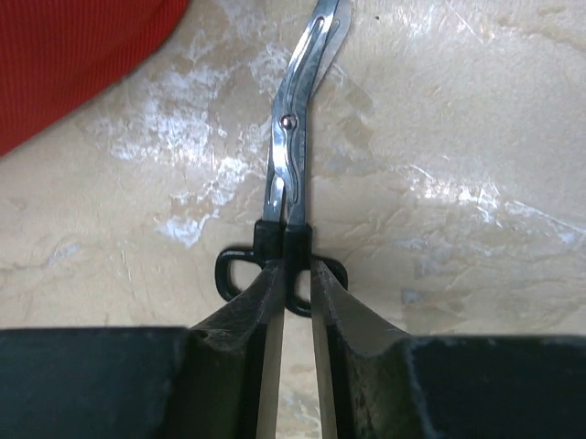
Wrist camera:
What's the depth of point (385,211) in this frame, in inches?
About 6.0 in from the camera.

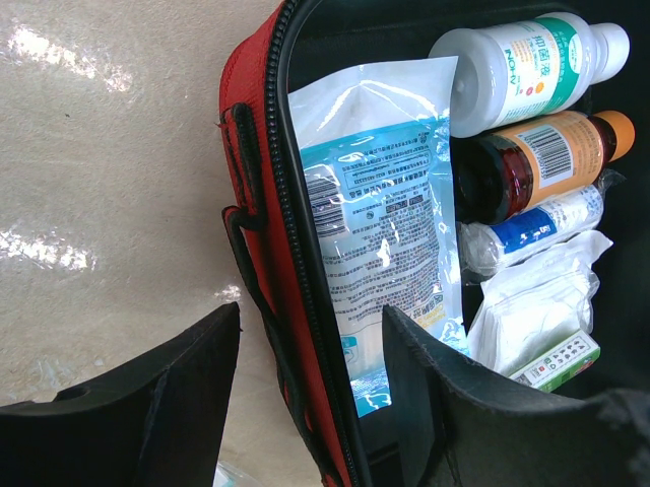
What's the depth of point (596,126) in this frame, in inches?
About 7.7 in from the camera.

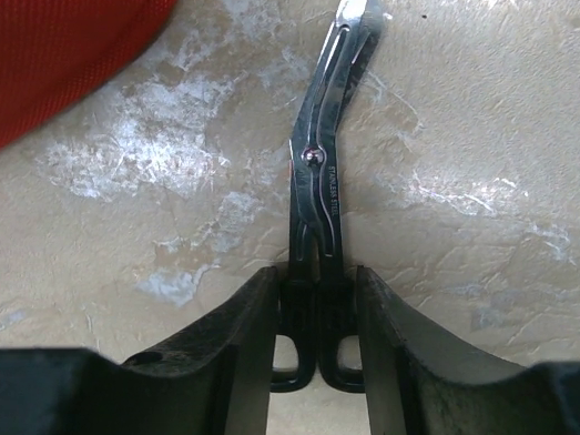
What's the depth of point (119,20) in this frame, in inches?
About 4.2 in from the camera.

